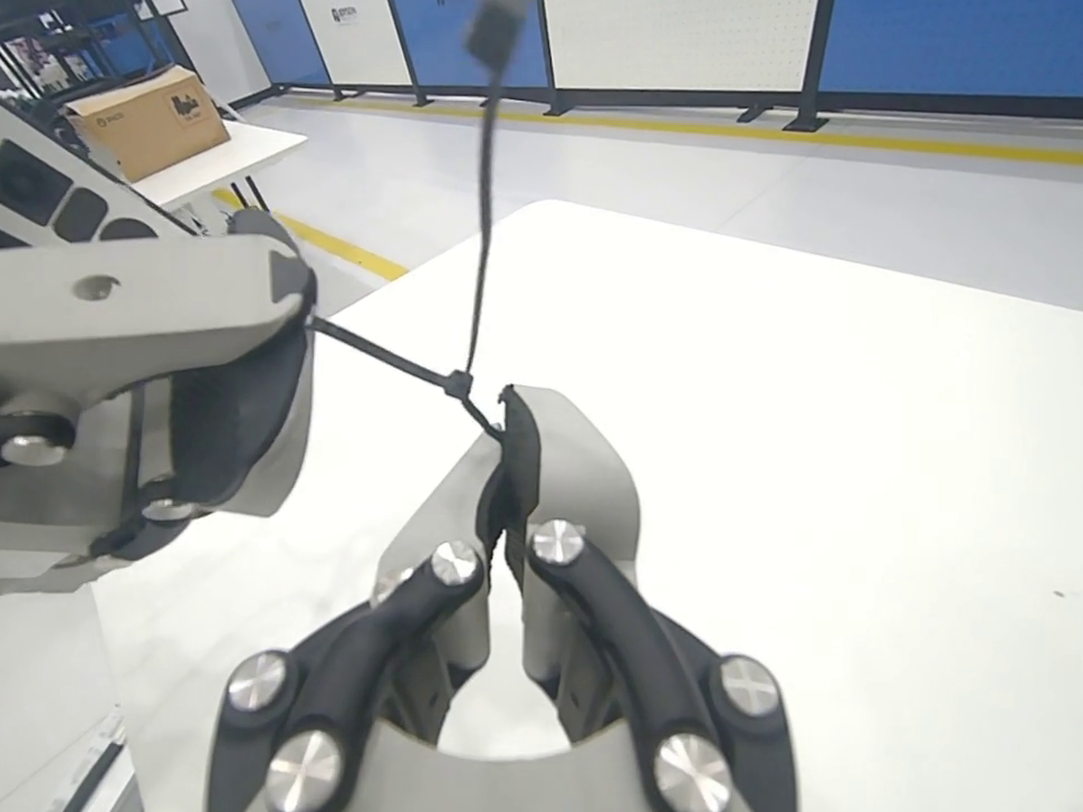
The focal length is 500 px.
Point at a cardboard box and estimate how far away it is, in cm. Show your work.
Location: (164, 120)
Edge pixels: (99, 143), (207, 95)
Size in pixels = √((207 - 99)² + (143 - 95)²) = 118 px
True size ≈ 31.7 cm
Depth = focal length × true size / size in pixels = 500 × 31.7 / 118 = 134.3 cm
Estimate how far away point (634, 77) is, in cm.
248.0
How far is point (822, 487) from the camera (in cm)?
28.3
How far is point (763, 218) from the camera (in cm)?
169.0
